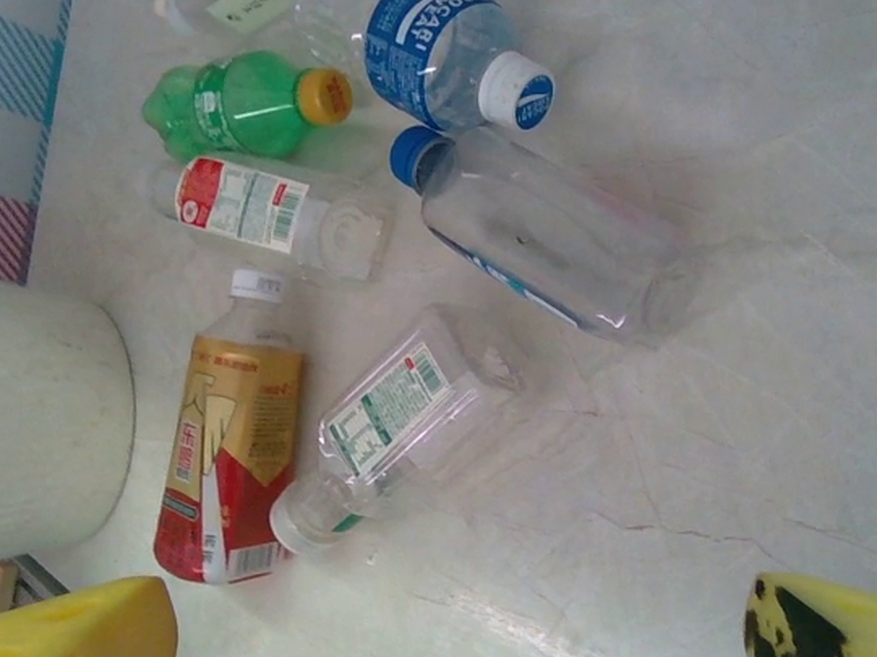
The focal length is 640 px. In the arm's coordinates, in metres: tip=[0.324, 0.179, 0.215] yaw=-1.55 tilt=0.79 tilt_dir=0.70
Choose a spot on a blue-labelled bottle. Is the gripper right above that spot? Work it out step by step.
Blue-labelled bottle: pixel (594, 260)
Where the gripper would land: (721, 502)
Error right in the picture ≈ -0.031 m
Error up in the picture ≈ 0.095 m
Picture right, in the arm's axes = (cos(yaw), sin(yaw)) = (cos(-1.55), sin(-1.55)) = (0.021, -1.000)
Picture up, in the arm's axes = (-sin(yaw), cos(yaw)) = (1.000, 0.021)
Move = error right × picture right + error up × picture up = -0.031 × (0.021, -1.000) + 0.095 × (1.000, 0.021) = (0.094, 0.033) m
Target = tip + move = (0.324, 0.179) + (0.094, 0.033) = (0.418, 0.212) m
Length of the move = √(0.094² + 0.033²) = 0.100 m
Lined up (within 0.02 m)? 0.100 ≥ 0.02, so no
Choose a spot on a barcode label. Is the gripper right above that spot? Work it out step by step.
Barcode label: pixel (255, 560)
Where the gripper would land: (721, 502)
Error right in the picture ≈ -0.255 m
Error up in the picture ≈ -0.041 m
Picture right, in the arm's axes = (cos(yaw), sin(yaw)) = (cos(-1.55), sin(-1.55)) = (0.021, -1.000)
Picture up, in the arm's axes = (-sin(yaw), cos(yaw)) = (1.000, 0.021)
Move = error right × picture right + error up × picture up = -0.255 × (0.021, -1.000) + (-0.041) × (1.000, 0.021) = (-0.046, 0.254) m
Target = tip + move = (0.324, 0.179) + (-0.046, 0.254) = (0.278, 0.433) m
Length of the move = √((-0.046)² + 0.254²) = 0.258 m
Lined up (within 0.02 m)? 0.258 ≥ 0.02, so no
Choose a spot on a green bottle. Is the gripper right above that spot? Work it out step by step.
Green bottle: pixel (248, 103)
Where the gripper would land: (721, 502)
Error right in the picture ≈ -0.234 m
Error up in the picture ≈ 0.226 m
Picture right, in the arm's axes = (cos(yaw), sin(yaw)) = (cos(-1.55), sin(-1.55)) = (0.021, -1.000)
Picture up, in the arm's axes = (-sin(yaw), cos(yaw)) = (1.000, 0.021)
Move = error right × picture right + error up × picture up = -0.234 × (0.021, -1.000) + 0.226 × (1.000, 0.021) = (0.221, 0.239) m
Target = tip + move = (0.324, 0.179) + (0.221, 0.239) = (0.545, 0.418) m
Length of the move = √(0.221² + 0.239²) = 0.326 m
Lined up (within 0.02 m)? 0.326 ≥ 0.02, so no
